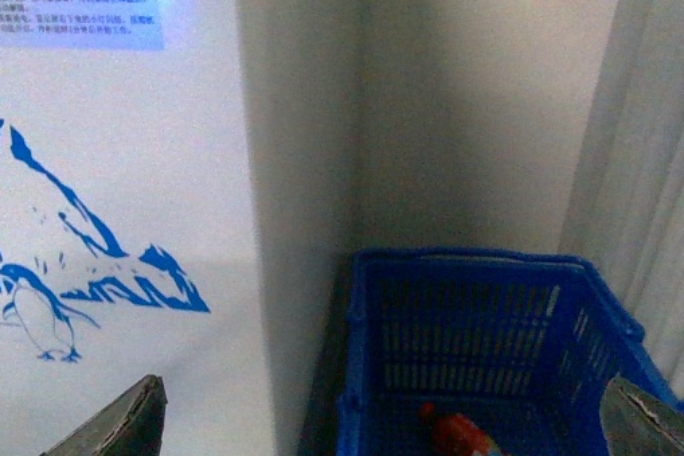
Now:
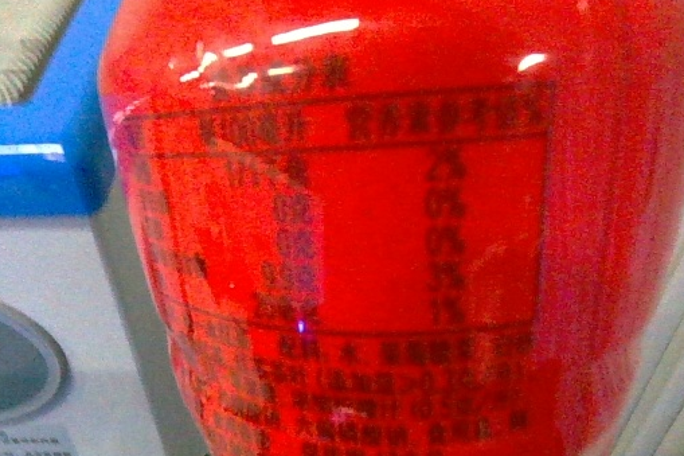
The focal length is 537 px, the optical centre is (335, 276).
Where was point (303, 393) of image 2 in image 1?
moved
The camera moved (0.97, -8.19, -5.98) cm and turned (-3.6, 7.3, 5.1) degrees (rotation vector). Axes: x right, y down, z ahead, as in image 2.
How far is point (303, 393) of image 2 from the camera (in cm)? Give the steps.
Match in image 1: it moved, so can't triangulate
Estimated depth: about 5.8 cm
